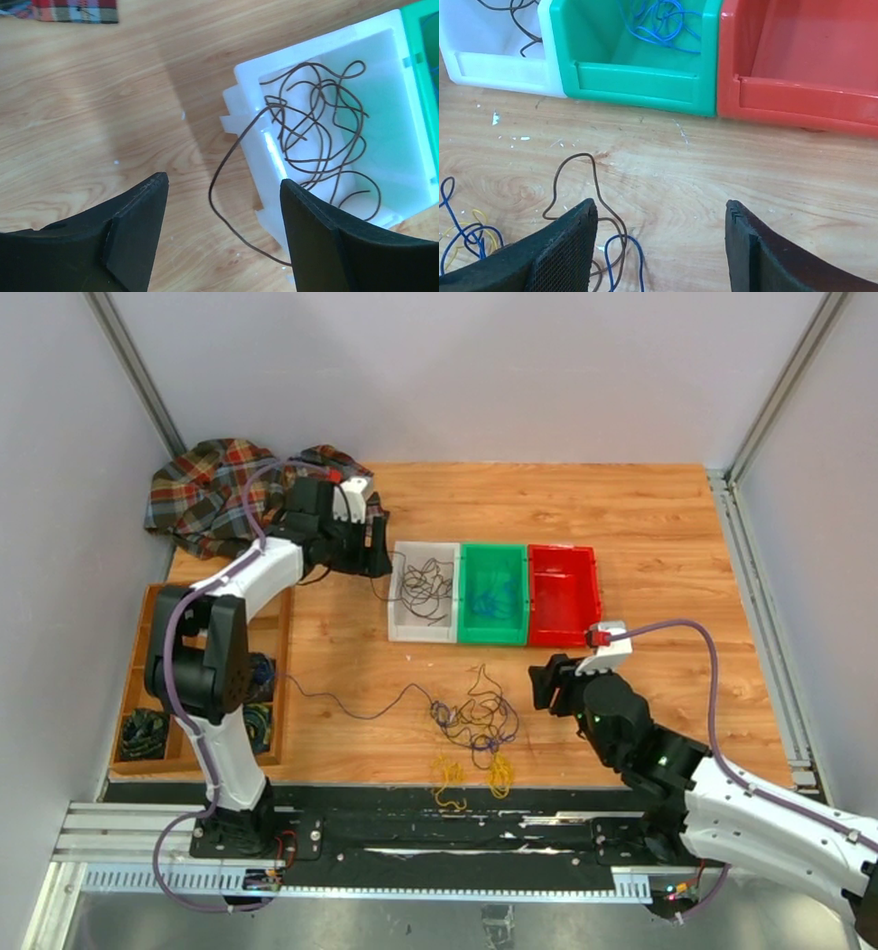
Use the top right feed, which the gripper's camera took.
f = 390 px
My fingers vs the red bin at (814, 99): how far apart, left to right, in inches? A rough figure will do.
Right by 3 inches

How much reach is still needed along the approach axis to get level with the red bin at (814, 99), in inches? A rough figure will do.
Around 4 inches

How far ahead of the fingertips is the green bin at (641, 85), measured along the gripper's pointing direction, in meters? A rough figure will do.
Around 0.13 meters

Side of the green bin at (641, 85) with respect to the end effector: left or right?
Left

